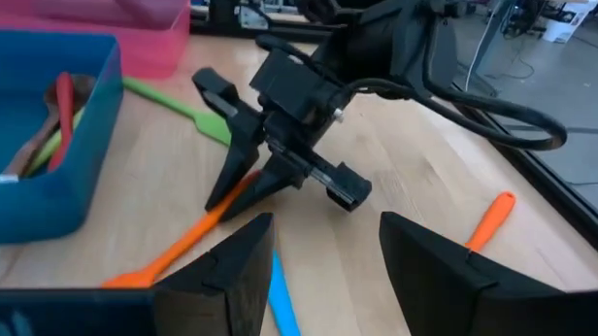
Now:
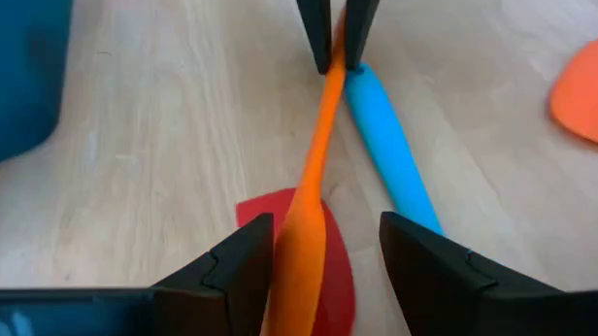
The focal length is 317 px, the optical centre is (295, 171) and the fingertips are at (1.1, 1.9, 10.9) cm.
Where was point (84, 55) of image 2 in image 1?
[115, 173]
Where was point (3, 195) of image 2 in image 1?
[27, 265]
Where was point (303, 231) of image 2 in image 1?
out of view
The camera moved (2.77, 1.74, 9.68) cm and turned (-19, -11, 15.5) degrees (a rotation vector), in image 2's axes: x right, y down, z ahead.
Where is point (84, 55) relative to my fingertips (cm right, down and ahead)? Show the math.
Match in image 1: (115, 173)
Lens distortion: small
Without the rotation = (115, 173) rotated by (19, 11, -15.5) degrees = (177, 108)
Parallax in x = 177 - 84 = 93 px
Pixels from centre = 177 - 295 = -118 px
Depth = (focal length * move right - pixels from centre * move ahead) / parallax = (317 * 2.77 - (-118) * 9.68) / 93 = (878.09 - (-1142.24)) / 93 = 2020.33 / 93 = 21.7 cm
Right of the camera ≈ -14.6 cm
Down from the camera ≈ -8.0 cm
From the fingertips = (right, down, depth) - fingertips = (-14.6, -8.0, 21.7) - (1.1, 1.9, 10.9) = (-15.7, -9.9, 10.8) cm
Between the fingers? no
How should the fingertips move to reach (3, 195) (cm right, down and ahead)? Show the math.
Match in image 1: (27, 265)
Lens distortion: small
Without the rotation = (27, 265) rotated by (19, 11, -15.5) degrees = (145, 202)
Parallax in x = 145 - 3 = 142 px
Pixels from centre = 145 - 295 = -150 px
Depth = (focal length * move right - pixels from centre * move ahead) / parallax = (317 * 2.77 - (-150) * 9.68) / 142 = (878.09 - (-1452)) / 142 = 2330.09 / 142 = 16.4 cm
Right of the camera ≈ -15.3 cm
Down from the camera ≈ 1.2 cm
From the fingertips = (right, down, depth) - fingertips = (-15.3, 1.2, 16.4) - (1.1, 1.9, 10.9) = (-16.4, -0.7, 5.5) cm
Between the fingers? no
